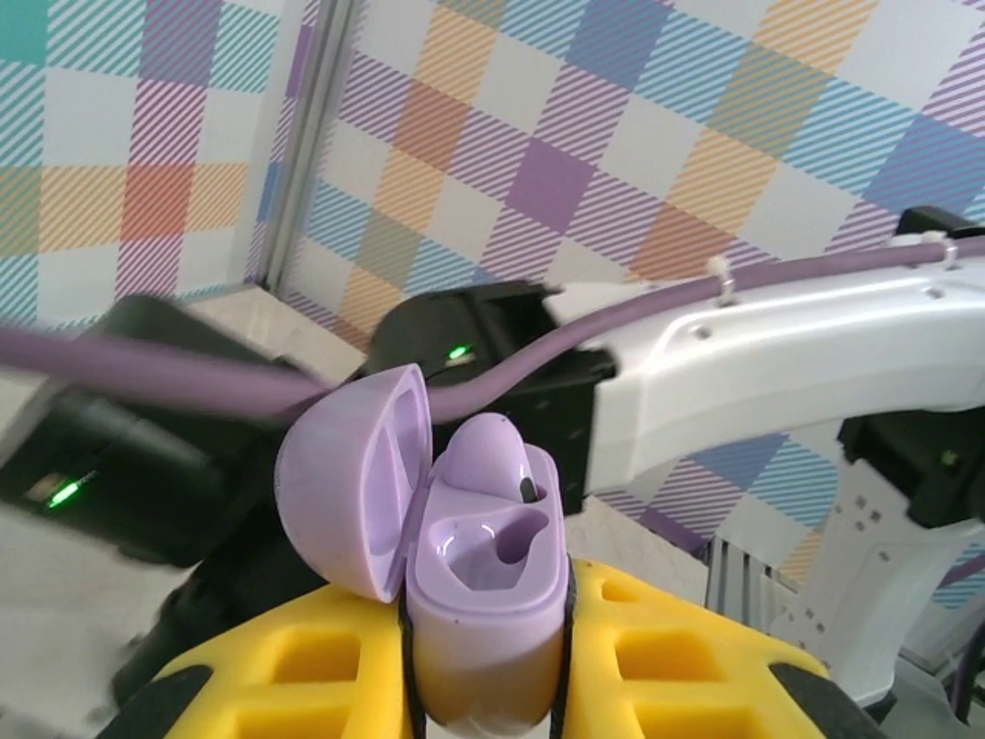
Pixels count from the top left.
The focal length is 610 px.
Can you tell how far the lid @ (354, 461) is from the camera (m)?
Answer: About 0.068 m from the camera.
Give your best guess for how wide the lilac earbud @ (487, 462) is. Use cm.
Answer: roughly 1.2 cm
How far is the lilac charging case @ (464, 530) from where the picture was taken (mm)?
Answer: Maybe 79 mm.
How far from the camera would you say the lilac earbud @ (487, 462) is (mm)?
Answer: 87 mm, roughly.
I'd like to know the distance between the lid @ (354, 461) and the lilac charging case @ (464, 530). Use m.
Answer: Around 0.020 m, point to point.
